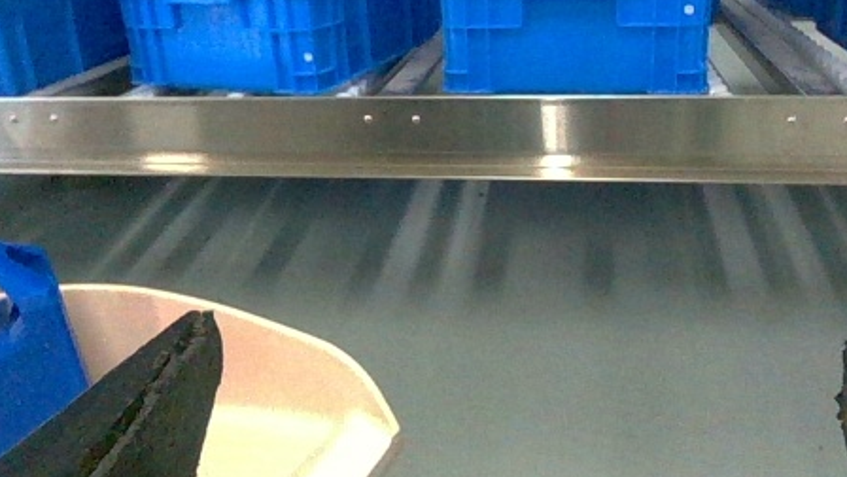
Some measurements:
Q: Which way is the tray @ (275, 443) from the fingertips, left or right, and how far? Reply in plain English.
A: With respect to the gripper tips, the lateral displacement of the tray @ (275, 443) is 7.5 centimetres left.
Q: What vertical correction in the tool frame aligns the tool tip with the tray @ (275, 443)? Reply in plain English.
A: In the gripper's own frame, the vertical correction needed to align with the tray @ (275, 443) is 14.8 centimetres down.
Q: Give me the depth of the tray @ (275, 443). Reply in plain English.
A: The distance between the camera and the tray @ (275, 443) comes out to 26.9 centimetres.
